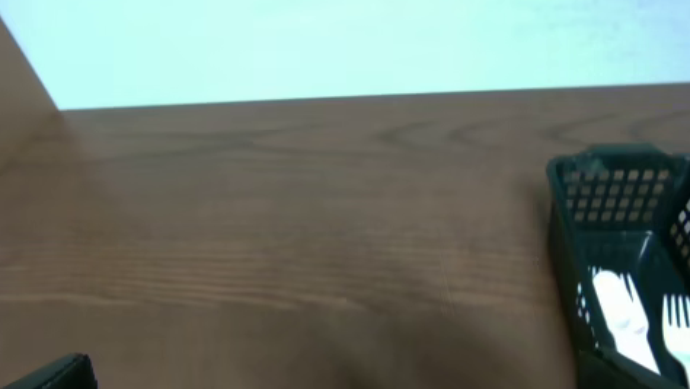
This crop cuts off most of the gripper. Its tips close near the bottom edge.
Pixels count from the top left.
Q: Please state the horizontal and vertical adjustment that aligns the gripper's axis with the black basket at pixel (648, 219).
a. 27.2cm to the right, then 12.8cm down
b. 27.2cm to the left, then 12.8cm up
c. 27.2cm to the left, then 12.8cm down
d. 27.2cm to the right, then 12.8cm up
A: a.
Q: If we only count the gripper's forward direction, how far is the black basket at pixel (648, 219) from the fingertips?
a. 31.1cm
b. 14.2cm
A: a.
